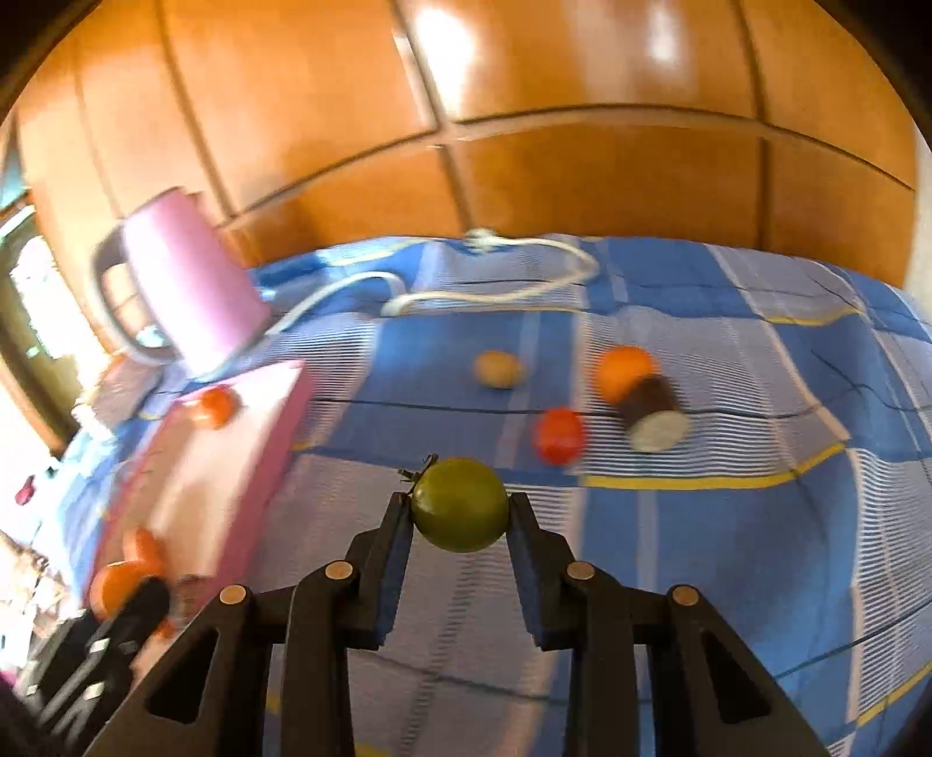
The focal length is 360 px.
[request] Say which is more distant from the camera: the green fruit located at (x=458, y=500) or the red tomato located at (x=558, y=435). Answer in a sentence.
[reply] Between the green fruit located at (x=458, y=500) and the red tomato located at (x=558, y=435), the one lying at greater depth is the red tomato.
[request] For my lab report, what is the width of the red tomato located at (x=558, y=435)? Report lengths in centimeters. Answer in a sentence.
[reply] For the red tomato located at (x=558, y=435), the width is 2.6 centimeters.
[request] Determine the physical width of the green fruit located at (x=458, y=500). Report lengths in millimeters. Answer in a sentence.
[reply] From the image, the width of the green fruit located at (x=458, y=500) is estimated at 31 millimeters.
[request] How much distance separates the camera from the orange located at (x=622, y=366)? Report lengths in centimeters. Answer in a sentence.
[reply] Looking through the camera, the orange located at (x=622, y=366) is about 18.4 centimeters away.
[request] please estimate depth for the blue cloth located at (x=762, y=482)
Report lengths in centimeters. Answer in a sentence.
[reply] The camera is separated from the blue cloth located at (x=762, y=482) by 13.6 centimeters.
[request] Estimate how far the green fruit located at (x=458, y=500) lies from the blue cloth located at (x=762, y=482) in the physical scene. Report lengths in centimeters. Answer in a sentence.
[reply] From the blue cloth located at (x=762, y=482) to the green fruit located at (x=458, y=500) it is 16.5 centimeters.
